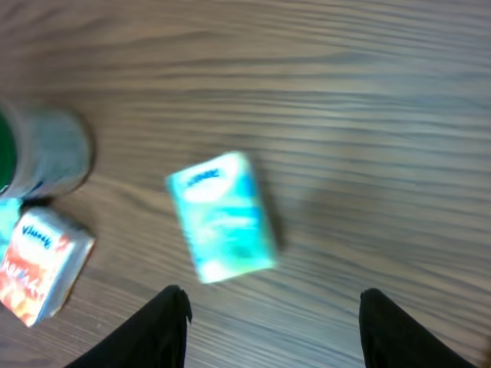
Is the teal packet at [213, 188] the wrong answer to 'which is more to the right in this image, the teal packet at [213, 188] or the jar?'
Return JSON.
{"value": "no"}
If the teal packet at [213, 188] is nudged a bit to the right in the camera view, does the horizontal gap between it and the jar shrink? Return JSON.
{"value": "no"}
